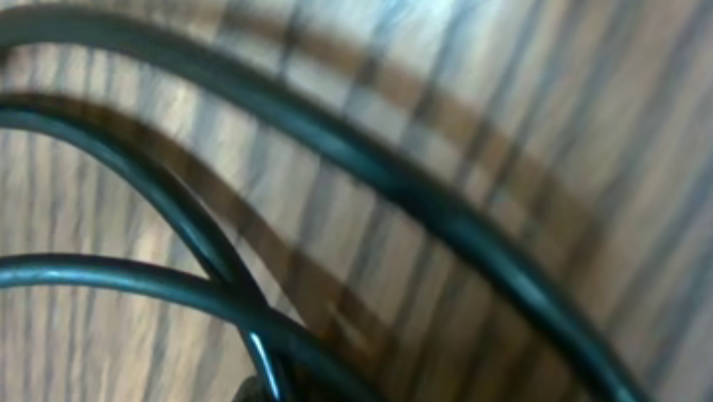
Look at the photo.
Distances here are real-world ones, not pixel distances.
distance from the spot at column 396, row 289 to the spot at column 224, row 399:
36 mm
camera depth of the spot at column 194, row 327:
99 mm
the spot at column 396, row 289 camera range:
89 mm
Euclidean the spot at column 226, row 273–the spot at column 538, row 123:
45 mm
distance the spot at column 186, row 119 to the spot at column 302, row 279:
28 mm
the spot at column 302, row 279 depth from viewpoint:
93 mm
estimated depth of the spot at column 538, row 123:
75 mm
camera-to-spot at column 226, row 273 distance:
88 mm
